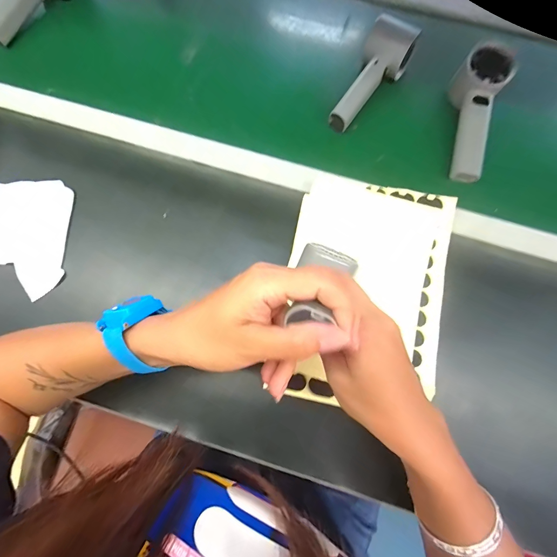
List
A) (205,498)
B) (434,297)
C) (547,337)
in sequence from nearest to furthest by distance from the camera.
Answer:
(205,498) < (434,297) < (547,337)

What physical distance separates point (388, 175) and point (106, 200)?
376 mm

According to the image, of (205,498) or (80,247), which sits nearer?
(205,498)

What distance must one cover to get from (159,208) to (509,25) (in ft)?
1.857

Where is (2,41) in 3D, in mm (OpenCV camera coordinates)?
(-382, -328, 452)

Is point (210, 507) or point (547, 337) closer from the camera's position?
point (210, 507)

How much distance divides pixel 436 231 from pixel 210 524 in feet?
1.149

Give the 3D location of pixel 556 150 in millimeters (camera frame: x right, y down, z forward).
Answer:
(494, -228, 579)

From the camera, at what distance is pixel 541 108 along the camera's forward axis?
0.588 metres

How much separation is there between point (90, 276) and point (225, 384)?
218mm

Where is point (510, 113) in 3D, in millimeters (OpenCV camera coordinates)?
(453, -322, 636)

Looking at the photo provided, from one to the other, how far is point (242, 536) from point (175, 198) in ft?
1.121

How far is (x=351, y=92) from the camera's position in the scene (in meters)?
0.398

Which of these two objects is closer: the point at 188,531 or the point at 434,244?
the point at 188,531

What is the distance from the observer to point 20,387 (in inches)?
9.76

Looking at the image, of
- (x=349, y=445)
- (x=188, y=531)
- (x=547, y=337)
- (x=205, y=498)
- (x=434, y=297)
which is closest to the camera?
(x=188, y=531)

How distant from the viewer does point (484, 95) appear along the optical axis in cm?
39.0

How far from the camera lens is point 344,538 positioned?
414mm

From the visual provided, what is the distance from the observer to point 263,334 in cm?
18.5

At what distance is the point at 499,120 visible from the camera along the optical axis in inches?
25.85

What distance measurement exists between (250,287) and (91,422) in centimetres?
56.5

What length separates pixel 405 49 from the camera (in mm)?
398

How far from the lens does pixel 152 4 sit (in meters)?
0.469
